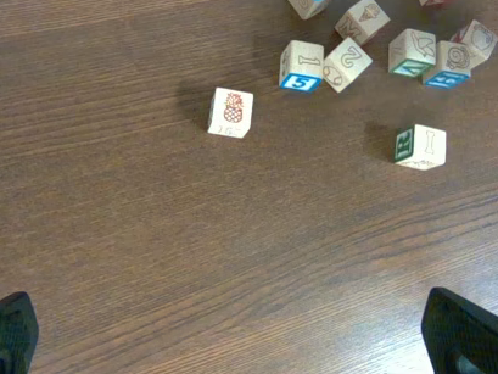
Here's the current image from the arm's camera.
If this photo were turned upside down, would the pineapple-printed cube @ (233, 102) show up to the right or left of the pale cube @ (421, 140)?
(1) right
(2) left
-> (1) right
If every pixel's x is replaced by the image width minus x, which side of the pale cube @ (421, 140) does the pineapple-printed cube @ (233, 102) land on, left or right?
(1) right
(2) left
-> (1) right
